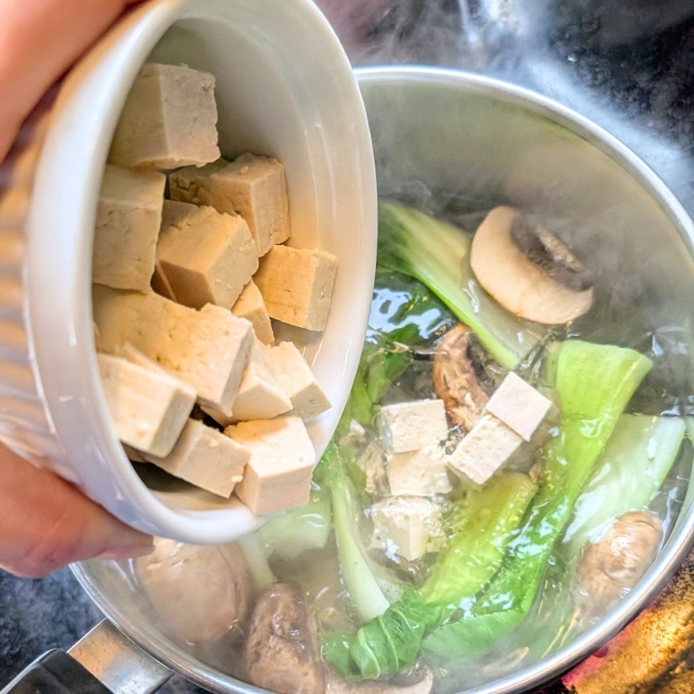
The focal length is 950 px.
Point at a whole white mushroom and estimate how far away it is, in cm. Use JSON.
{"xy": [197, 589], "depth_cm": 27.0}
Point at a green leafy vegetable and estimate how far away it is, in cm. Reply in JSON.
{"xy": [558, 490], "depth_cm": 30.0}
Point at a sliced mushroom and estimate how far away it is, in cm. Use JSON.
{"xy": [530, 269], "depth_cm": 32.5}
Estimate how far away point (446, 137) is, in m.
0.316
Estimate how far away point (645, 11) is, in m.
0.337
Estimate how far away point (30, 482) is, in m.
0.205
